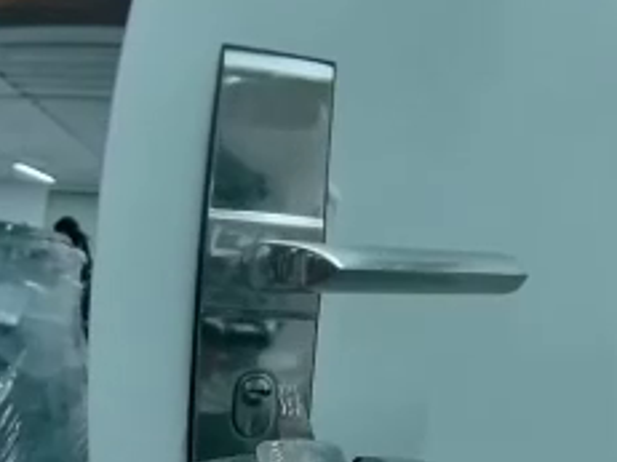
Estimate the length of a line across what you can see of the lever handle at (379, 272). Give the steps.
Real size ≈ 13.8 cm
Opposite edges: (246, 263), (523, 282)
Size in the image = √((523 − 246)² + (282 − 263)²) = 278 px
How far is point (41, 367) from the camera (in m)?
0.855
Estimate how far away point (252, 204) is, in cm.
21.0
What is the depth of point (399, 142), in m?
0.235
